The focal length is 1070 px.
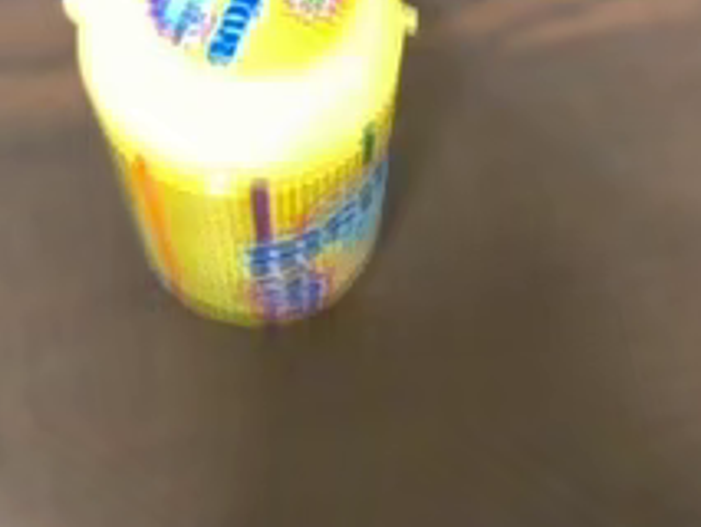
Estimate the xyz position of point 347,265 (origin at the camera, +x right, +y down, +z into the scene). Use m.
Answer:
(0.000, 0.000, 0.237)

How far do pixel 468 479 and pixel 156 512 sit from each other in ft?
0.221

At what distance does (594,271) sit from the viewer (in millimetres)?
259

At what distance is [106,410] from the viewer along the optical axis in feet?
0.797

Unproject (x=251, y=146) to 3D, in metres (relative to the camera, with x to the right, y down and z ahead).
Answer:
(-0.016, -0.019, 0.176)

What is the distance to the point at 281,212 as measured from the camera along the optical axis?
195 millimetres

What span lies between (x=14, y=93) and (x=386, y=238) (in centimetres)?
10.3

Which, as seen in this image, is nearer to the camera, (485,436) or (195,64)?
(195,64)

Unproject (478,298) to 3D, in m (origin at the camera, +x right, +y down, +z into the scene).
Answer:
(0.031, 0.008, 0.255)

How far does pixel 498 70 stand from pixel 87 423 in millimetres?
136

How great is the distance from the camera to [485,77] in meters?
0.281

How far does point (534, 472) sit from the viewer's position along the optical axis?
239 millimetres

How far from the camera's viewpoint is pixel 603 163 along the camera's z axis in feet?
0.889

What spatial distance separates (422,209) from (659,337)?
0.212 feet

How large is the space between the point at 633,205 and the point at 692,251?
0.018 metres

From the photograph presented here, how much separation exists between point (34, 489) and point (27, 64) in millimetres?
110

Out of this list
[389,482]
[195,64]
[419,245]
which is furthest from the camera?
[419,245]

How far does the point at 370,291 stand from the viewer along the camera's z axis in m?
0.256

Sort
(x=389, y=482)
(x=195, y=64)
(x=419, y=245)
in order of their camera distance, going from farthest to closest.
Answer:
(x=419, y=245), (x=389, y=482), (x=195, y=64)

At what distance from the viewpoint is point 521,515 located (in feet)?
0.771

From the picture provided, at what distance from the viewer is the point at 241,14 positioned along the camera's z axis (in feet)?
0.574
